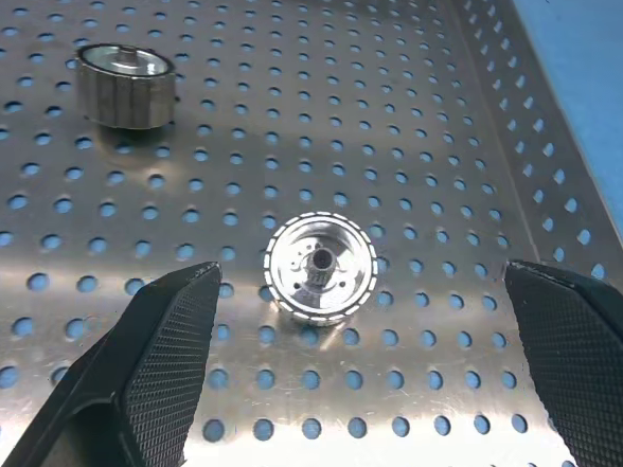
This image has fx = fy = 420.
> ok so the surface at 6,136 and the surface at 601,354, which one is further away from the camera in this shot
the surface at 6,136
> Checking: how far is the surface at 304,253 from my camera right now?
approx. 17.0 centimeters
> Of the surface at 430,299 and the surface at 408,455, which is a longer way from the camera?
the surface at 430,299
> camera to the surface at 85,329 distance pls
approx. 14.5 centimeters
> dist the surface at 6,136 to the surface at 304,253?
approx. 13.9 centimeters
> Tell me the distance between the surface at 408,455 and the surface at 430,299.
approx. 6.3 centimeters
